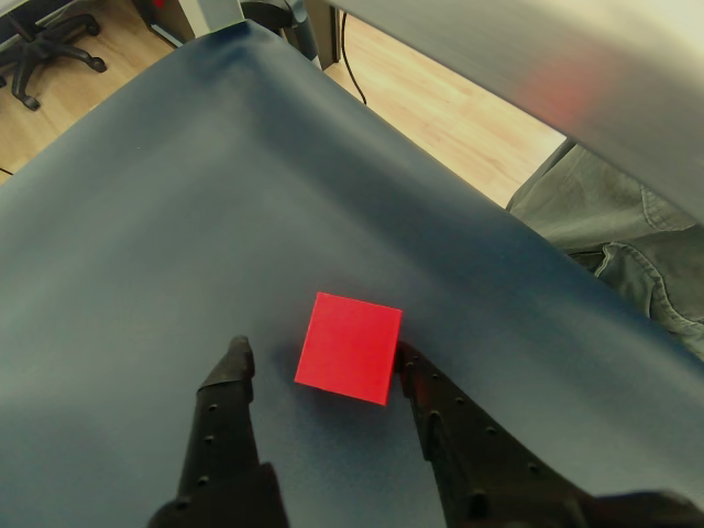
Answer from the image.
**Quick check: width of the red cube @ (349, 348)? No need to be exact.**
39 millimeters

